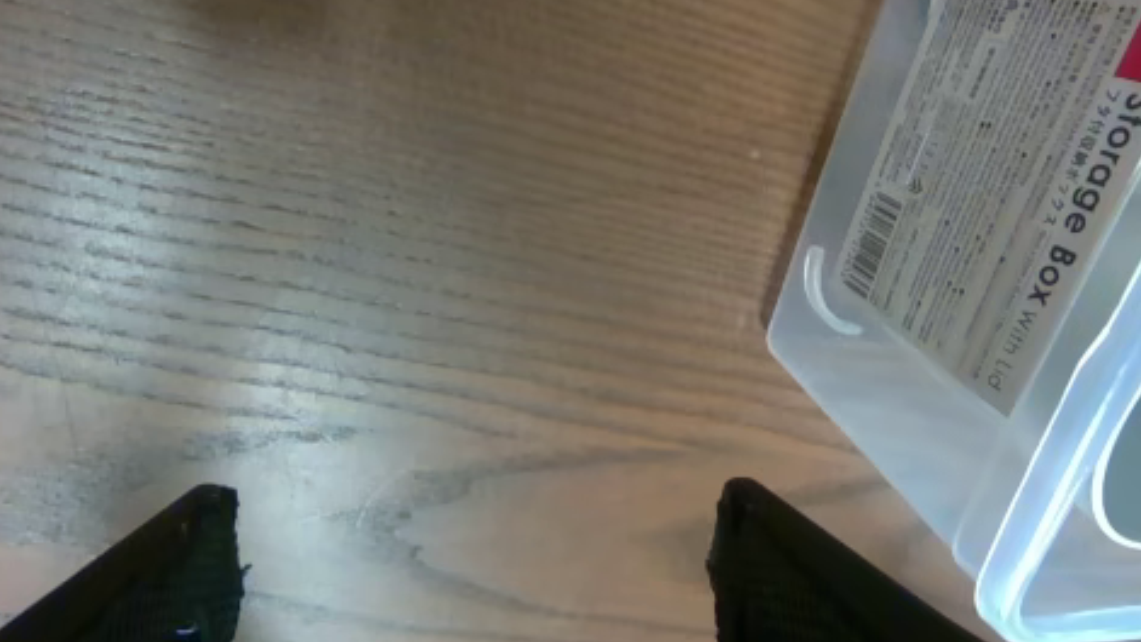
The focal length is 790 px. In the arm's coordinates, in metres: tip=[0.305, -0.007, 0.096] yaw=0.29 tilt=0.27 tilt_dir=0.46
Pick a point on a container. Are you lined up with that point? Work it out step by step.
Container: pixel (999, 323)
Where the gripper would land: (347, 212)
Gap right in the image ~ 0.108 m
Gap up in the image ~ 0.000 m
Image right, in the arm's axes = (cos(yaw), sin(yaw)) = (cos(0.29), sin(0.29)) = (0.958, 0.286)
Image up, in the arm's axes = (-sin(yaw), cos(yaw)) = (-0.286, 0.958)
Move = gap right * image right + gap up * image up = 0.108 * (0.958, 0.286) + 0.000 * (-0.286, 0.958) = (0.103, 0.031) m
Target = tip + move = (0.305, -0.007) + (0.103, 0.031) = (0.408, 0.024) m
Length of the move = sqrt(0.103**2 + 0.031**2) = 0.108 m
Lined up (within 0.02 m)? 0.108 >= 0.02, so no
